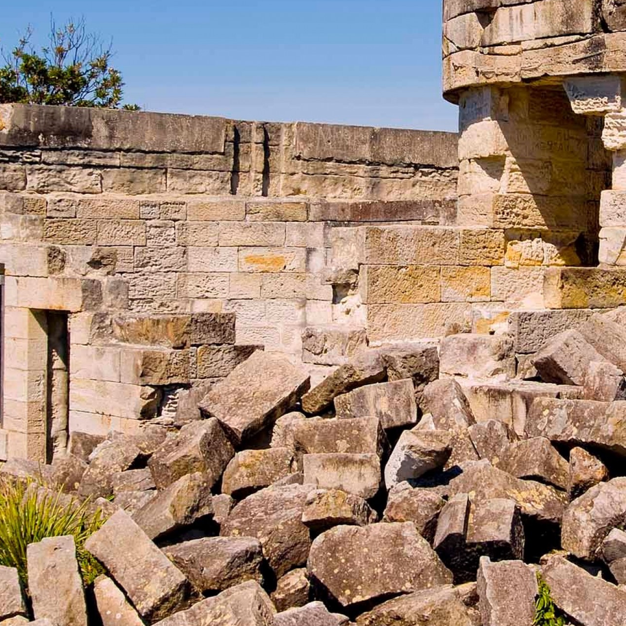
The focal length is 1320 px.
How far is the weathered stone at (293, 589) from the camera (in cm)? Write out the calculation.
Opposite edges: (271, 596), (310, 583)
Physical size ≈ 20.1 cm
Size in the image = √((310 − 271)² + (596 − 583)²) = 41 px
Depth = focal length × physical size / size in the image = 1320 × 20.1 / 41 = 647.1 cm
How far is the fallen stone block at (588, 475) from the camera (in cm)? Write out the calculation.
Opposite edges: (576, 446), (576, 497)
Physical size ≈ 26.6 cm
Size in the image = 497 − 446 = 51 px
Depth = focal length × physical size / size in the image = 1320 × 26.6 / 51 = 688.5 cm
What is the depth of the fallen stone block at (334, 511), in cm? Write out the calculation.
Opposite edges: (301, 521), (373, 509)
Physical size ≈ 36.5 cm
Size in the image = √((373 − 301)² + (521 − 509)²) = 73 px
Depth = focal length × physical size / size in the image = 1320 × 36.5 / 73 = 660.0 cm
